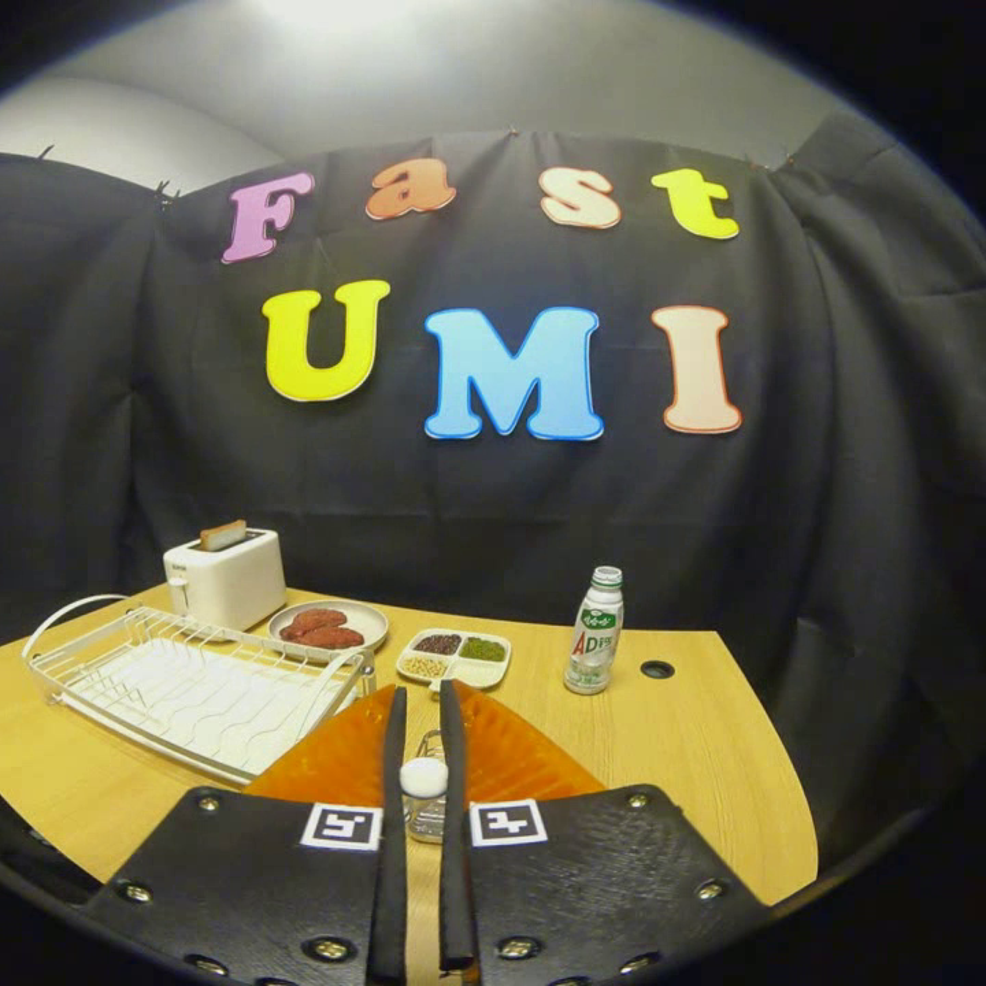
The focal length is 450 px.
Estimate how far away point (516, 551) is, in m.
0.862
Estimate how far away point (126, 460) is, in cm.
98.3
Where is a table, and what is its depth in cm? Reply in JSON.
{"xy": [703, 740], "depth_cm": 38.7}
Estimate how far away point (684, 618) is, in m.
0.790
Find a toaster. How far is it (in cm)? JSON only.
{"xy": [225, 578], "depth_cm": 63.4}
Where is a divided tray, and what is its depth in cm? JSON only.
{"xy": [455, 658], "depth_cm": 61.8}
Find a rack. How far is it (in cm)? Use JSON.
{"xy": [185, 684], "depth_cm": 49.7}
